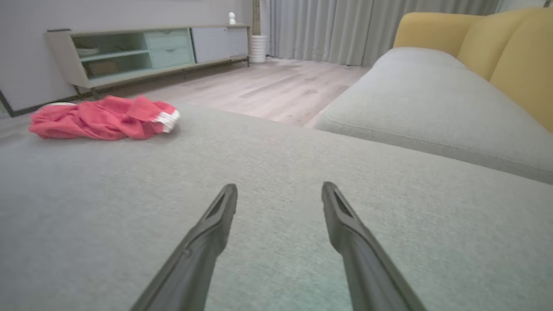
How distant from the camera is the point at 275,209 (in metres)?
0.20

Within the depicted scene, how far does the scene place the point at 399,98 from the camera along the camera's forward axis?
0.56 meters

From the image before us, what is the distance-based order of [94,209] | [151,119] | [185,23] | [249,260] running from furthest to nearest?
[185,23]
[151,119]
[94,209]
[249,260]

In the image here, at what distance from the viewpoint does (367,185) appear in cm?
22.4

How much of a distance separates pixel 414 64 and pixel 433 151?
2.813 ft

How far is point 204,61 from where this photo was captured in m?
2.27

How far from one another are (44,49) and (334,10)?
10.853 ft

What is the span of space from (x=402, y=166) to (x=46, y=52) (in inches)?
90.88

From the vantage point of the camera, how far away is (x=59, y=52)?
1.40m

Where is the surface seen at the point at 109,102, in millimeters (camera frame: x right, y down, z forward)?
(-282, -119, 351)

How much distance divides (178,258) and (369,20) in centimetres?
376.6

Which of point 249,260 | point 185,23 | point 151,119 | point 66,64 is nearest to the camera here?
point 249,260

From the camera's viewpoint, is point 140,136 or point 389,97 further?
point 389,97

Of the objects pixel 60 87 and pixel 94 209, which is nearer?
pixel 94 209

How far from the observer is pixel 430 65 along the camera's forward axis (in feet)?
3.34

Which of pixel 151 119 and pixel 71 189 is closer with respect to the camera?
pixel 71 189

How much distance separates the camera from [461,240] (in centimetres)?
17.0

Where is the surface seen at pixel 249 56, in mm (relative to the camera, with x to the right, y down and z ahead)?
(-384, -1642, 2992)

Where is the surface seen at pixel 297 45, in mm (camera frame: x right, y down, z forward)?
(336, -2114, 3495)

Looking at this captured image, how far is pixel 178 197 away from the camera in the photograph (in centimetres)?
21.2

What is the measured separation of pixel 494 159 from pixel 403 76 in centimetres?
53.9

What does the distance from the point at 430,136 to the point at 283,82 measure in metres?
2.02

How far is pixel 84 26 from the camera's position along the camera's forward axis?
155.4 centimetres
